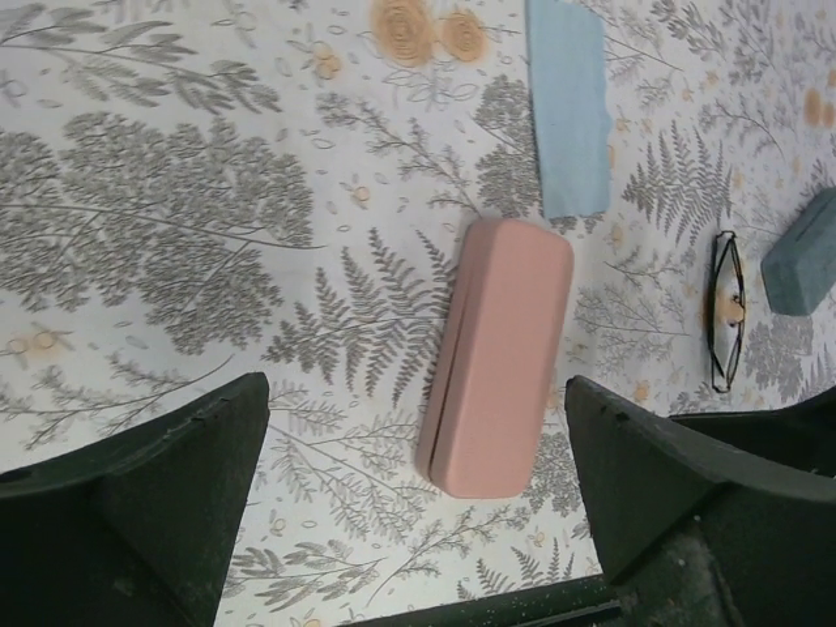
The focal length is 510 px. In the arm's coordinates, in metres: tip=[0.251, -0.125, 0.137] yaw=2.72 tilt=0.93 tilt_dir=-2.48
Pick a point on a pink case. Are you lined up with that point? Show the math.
Pink case: pixel (483, 421)
Going straight down, the gripper lands at: (281, 338)
Offset right in the image: about 0.107 m
Offset up in the image: about -0.050 m
Image right, in the arm's axes = (cos(yaw), sin(yaw)) = (cos(2.72), sin(2.72)) = (-0.912, 0.409)
Image up, in the arm's axes = (-sin(yaw), cos(yaw)) = (-0.409, -0.912)
Move = offset right * image right + offset up * image up = 0.107 * (-0.912, 0.409) + (-0.050) * (-0.409, -0.912) = (-0.077, 0.089) m
New position = tip + move = (0.251, -0.125) + (-0.077, 0.089) = (0.174, -0.036) m
Length of the move = sqrt((-0.077)^2 + 0.089^2) = 0.118 m
Lined up (within 0.02 m)? 0.118 >= 0.02, so no
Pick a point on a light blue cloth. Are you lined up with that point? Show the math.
Light blue cloth: pixel (572, 123)
Going straight down, the gripper lands at: (281, 338)
Offset right in the image: about 0.200 m
Offset up in the image: about 0.138 m
Image right, in the arm's axes = (cos(yaw), sin(yaw)) = (cos(2.72), sin(2.72)) = (-0.912, 0.409)
Image up, in the arm's axes = (-sin(yaw), cos(yaw)) = (-0.409, -0.912)
Move = offset right * image right + offset up * image up = 0.200 * (-0.912, 0.409) + 0.138 * (-0.409, -0.912) = (-0.239, -0.044) m
New position = tip + move = (0.251, -0.125) + (-0.239, -0.044) = (0.012, -0.169) m
Length of the move = sqrt((-0.239)^2 + (-0.044)^2) = 0.243 m
Lined up (within 0.02 m)? 0.243 >= 0.02, so no
